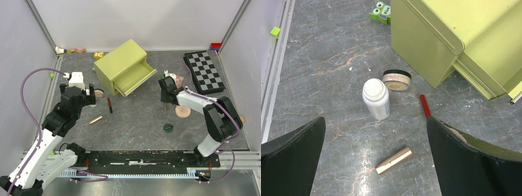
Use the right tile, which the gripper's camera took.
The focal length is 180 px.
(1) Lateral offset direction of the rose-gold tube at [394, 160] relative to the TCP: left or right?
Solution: Right.
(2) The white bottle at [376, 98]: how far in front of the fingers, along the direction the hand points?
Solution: Roughly 0.086 m.
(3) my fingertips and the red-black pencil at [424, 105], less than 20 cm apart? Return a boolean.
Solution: False
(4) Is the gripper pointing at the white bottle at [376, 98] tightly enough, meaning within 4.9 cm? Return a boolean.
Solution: False
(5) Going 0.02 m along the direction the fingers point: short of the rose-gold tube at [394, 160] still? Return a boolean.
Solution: True
